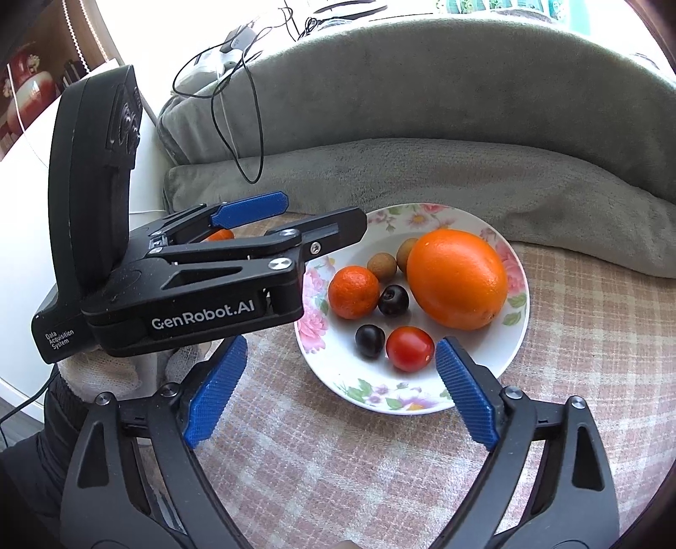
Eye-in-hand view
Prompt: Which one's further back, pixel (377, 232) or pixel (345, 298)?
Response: Pixel (377, 232).

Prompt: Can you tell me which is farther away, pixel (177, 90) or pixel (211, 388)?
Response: Pixel (177, 90).

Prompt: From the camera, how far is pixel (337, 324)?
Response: 0.201 metres.

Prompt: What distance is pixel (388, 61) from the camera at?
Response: 0.177 metres.

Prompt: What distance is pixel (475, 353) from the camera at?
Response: 0.150 metres.

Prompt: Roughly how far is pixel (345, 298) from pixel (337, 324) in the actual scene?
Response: 0.026 metres.

